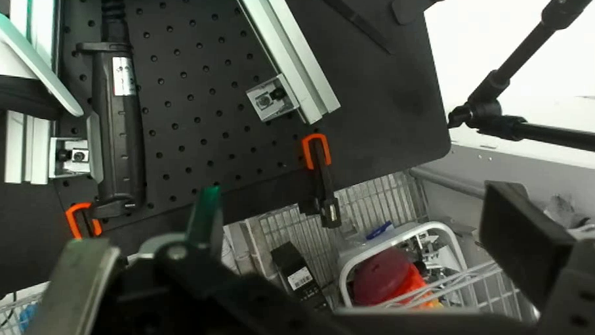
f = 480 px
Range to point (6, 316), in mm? 1226 mm
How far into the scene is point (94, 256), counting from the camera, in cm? 10.9 cm
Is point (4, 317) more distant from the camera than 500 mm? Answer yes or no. yes
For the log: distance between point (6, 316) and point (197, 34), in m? 1.105 m
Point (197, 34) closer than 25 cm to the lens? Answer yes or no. no
